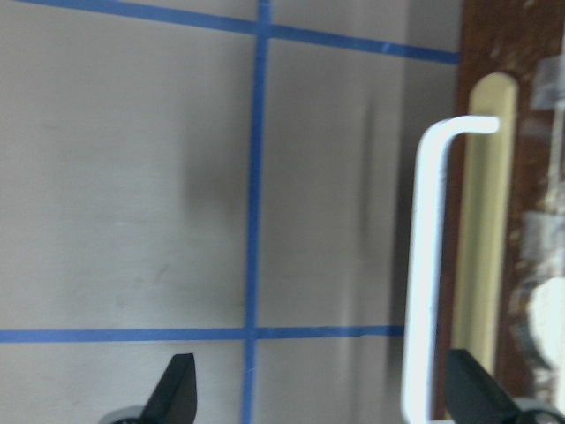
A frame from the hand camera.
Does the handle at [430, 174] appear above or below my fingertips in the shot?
above

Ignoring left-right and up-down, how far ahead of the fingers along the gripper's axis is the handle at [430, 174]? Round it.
~0.05 meters

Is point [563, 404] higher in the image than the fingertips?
no

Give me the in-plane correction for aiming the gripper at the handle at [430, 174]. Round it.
right 0.06 meters, up 0.07 meters

